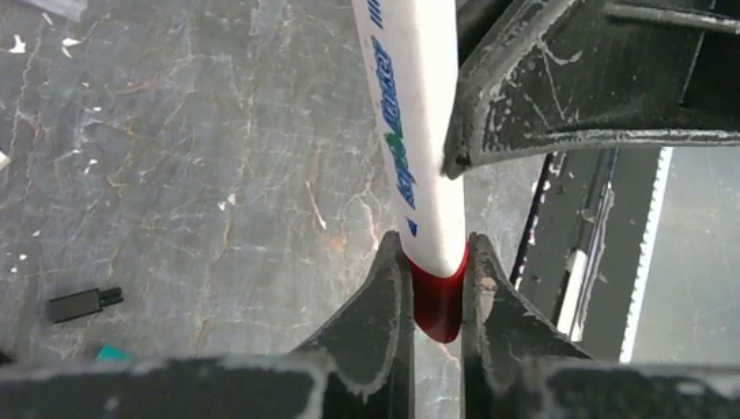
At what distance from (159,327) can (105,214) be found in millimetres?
71

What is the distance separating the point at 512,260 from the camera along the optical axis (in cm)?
45.0

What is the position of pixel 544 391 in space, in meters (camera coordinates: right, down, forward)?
(0.010, 0.010, 0.033)

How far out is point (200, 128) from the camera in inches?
14.98

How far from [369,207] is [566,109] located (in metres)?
0.318

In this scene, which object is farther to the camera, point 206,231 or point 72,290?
point 206,231

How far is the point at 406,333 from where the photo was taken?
0.086 m

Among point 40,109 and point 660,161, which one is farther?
point 660,161

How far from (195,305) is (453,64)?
1.036 ft

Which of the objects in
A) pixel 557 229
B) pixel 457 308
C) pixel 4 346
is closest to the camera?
pixel 457 308

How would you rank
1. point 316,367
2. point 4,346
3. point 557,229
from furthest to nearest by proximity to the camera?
1. point 557,229
2. point 4,346
3. point 316,367

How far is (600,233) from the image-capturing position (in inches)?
18.96

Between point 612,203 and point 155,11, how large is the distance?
38.2 cm

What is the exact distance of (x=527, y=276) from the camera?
17.81 inches

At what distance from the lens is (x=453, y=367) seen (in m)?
0.071

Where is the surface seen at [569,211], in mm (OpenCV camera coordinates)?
(167, 2, 476)

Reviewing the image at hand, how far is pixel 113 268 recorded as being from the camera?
1.159ft

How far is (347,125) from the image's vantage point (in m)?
0.416

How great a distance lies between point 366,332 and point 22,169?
0.320 m

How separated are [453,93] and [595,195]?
0.444m

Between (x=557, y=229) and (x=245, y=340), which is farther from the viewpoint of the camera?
(x=557, y=229)

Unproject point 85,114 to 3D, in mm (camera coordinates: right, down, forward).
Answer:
(-162, -55, 359)

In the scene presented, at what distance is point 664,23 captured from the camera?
0.103 m
